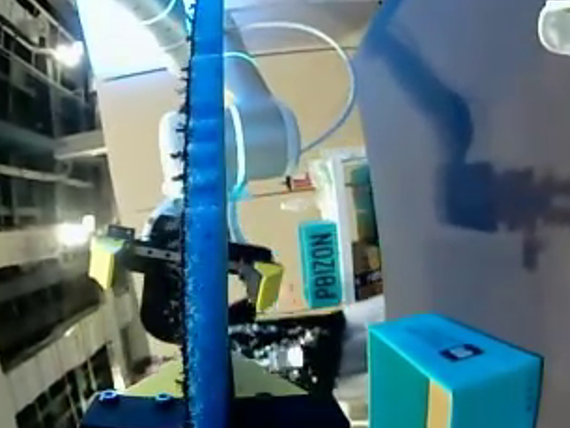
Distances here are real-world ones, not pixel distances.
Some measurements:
The distance separating point (x=66, y=212) and point (x=376, y=238) is roughly 5.8 meters.
The estimated depth of point (x=105, y=21) from the camera is 1.8 meters.
From where the picture was taken, point (x=342, y=273) is about 1.8 meters away.
Measured from the camera, point (x=58, y=135) is 5.7 meters away.
Of point (x=376, y=238) and point (x=66, y=212), the camera is farther from point (x=66, y=212).
The actual distance between point (x=329, y=247) and point (x=292, y=234) is close to 0.5 meters.
Between point (x=292, y=234) and point (x=329, y=247), the one lying at greater depth is point (x=292, y=234).
